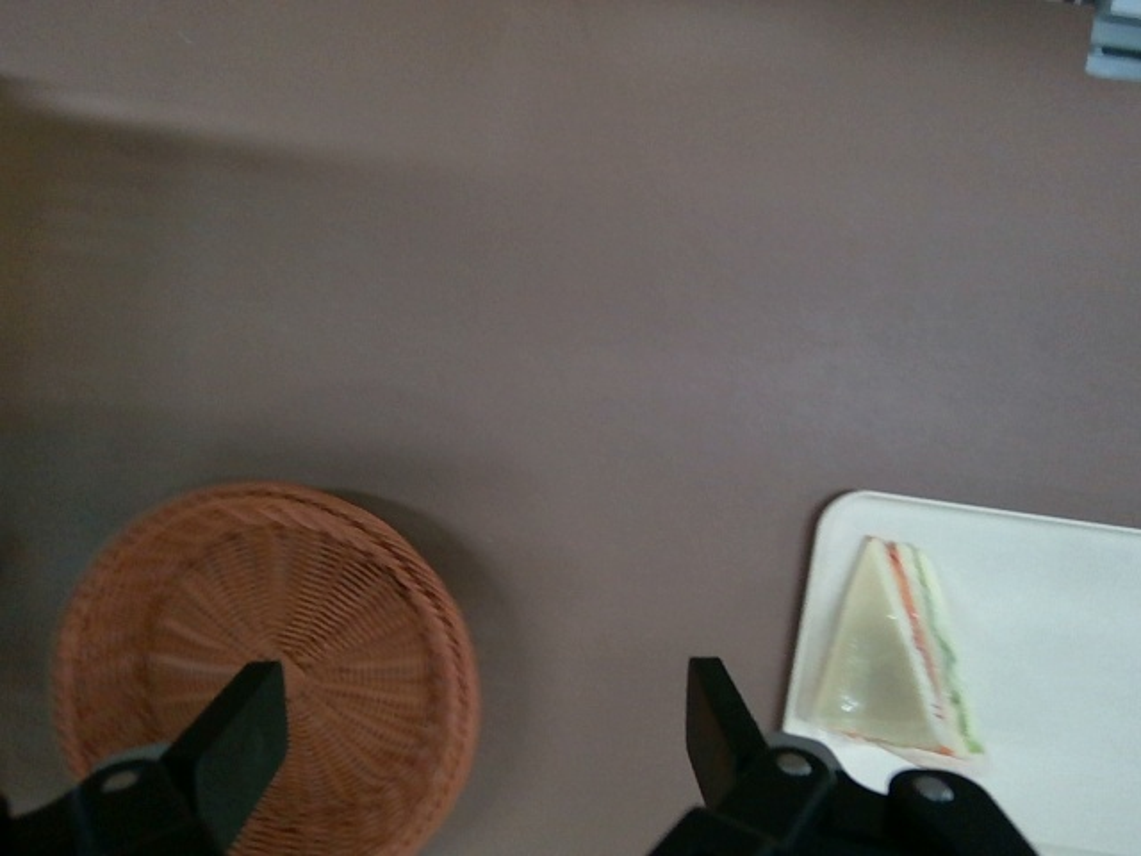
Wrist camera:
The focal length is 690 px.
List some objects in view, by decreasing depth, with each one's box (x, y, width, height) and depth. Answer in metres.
- white tray: [783, 492, 358, 364]; 0.503 m
- brown wicker basket: [53, 483, 425, 373]; 0.503 m

